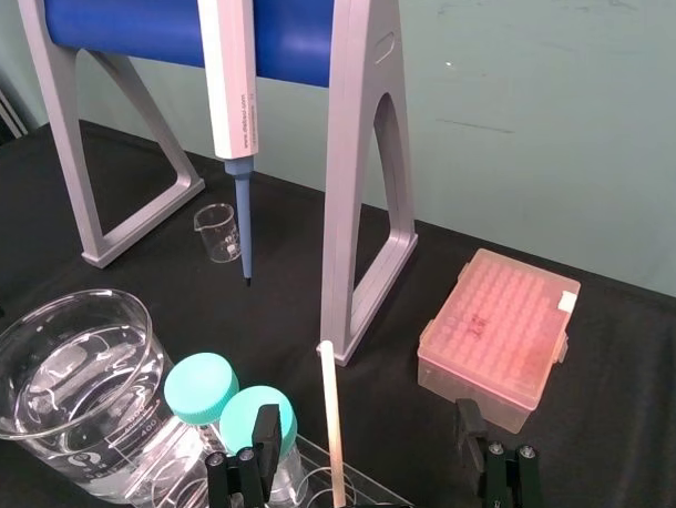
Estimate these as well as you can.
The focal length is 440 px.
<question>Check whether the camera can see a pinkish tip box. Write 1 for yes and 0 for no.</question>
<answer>1</answer>
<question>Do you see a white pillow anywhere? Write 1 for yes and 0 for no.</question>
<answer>0</answer>
